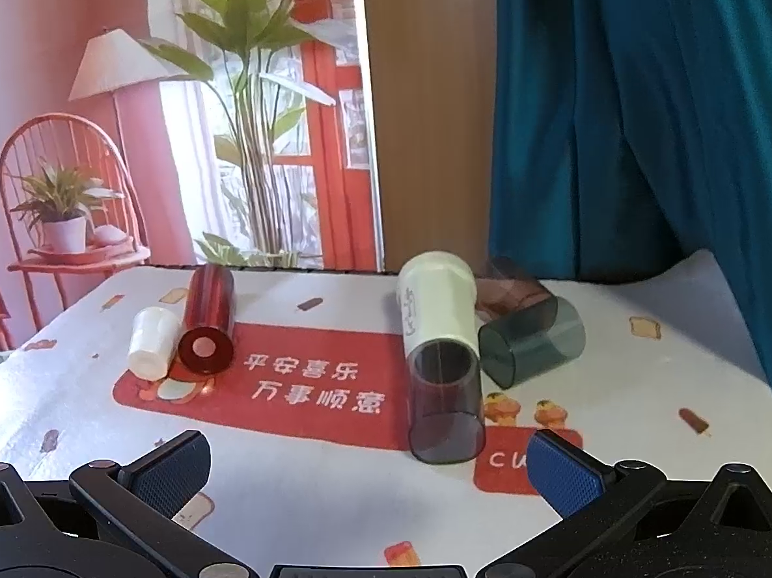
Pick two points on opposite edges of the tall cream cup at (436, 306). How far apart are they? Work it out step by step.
Physical size ≈ 7.5 cm
Endpoints: (400, 308), (474, 304)
Apparent size = sqrt((474 - 400)^2 + (308 - 304)^2) = 74 px
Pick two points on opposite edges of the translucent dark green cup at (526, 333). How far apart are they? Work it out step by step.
Physical size ≈ 6.8 cm
Endpoints: (516, 310), (544, 373)
Apparent size = sqrt((544 - 516)^2 + (373 - 310)^2) = 69 px
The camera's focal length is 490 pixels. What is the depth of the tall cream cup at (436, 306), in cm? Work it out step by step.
Distance = focal length * physical size / apparent size = 490 * 7.5 / 74 = 49.7 cm
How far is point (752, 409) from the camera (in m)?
0.373
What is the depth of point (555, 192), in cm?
56.3
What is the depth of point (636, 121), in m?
0.424
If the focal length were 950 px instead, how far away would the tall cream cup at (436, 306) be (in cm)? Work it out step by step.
Distance = focal length * physical size / apparent size = 950 * 7.5 / 74 = 96.3 cm
